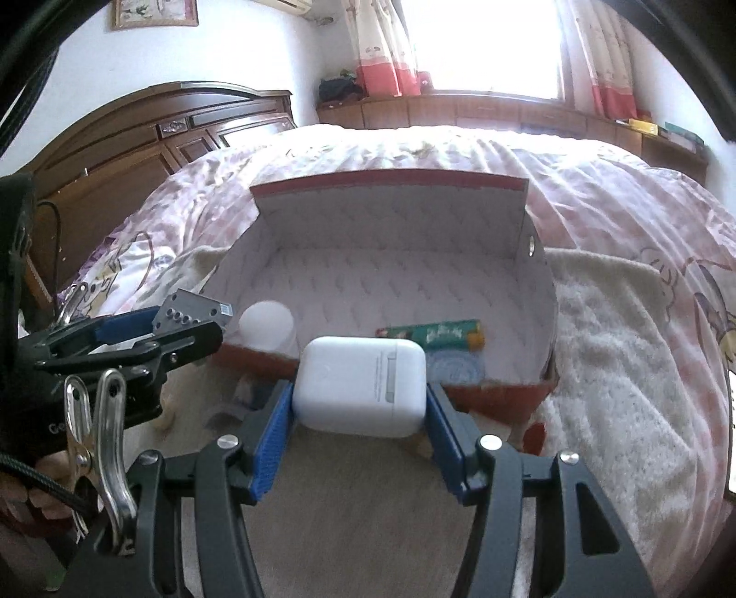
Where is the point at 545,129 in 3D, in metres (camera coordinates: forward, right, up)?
(1.461, 1.483, 1.440)

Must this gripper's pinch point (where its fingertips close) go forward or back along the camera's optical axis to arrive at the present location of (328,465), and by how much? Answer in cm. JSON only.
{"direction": "forward", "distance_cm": 3.3}

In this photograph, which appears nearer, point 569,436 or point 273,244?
point 569,436

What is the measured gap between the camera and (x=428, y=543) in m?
0.117

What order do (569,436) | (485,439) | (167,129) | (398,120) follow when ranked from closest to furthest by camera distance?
(485,439) < (569,436) < (167,129) < (398,120)

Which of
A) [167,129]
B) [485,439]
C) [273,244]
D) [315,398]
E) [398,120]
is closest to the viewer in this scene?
[485,439]

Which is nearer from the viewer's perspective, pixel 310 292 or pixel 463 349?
pixel 463 349

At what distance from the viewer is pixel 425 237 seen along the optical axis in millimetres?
260

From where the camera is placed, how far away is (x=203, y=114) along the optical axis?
98.6 centimetres

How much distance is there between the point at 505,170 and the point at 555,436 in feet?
1.319

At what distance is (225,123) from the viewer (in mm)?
1103

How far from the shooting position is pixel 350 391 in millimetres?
103

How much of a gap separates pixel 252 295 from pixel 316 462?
18.8cm

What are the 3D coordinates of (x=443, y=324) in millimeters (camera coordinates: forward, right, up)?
(199, 64, -8)

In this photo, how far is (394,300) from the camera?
0.782 feet

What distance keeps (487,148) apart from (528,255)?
0.361m

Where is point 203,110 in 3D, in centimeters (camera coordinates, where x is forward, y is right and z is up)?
(97.4, -76.0, 101.7)

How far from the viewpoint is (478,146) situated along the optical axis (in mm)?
432

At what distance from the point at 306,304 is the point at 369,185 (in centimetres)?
12.3

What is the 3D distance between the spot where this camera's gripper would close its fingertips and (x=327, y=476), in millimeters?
75

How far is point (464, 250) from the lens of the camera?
0.841 ft

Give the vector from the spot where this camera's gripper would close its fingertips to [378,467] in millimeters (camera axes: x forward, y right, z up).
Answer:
(26, 13, -58)

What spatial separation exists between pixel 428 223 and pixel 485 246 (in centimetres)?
5.9

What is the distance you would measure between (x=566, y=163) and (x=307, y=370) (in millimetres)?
542

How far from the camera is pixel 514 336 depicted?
18.9cm

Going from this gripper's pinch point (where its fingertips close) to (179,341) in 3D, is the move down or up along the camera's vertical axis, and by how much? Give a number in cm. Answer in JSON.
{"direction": "up", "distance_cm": 2.3}

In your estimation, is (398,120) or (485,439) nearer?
(485,439)
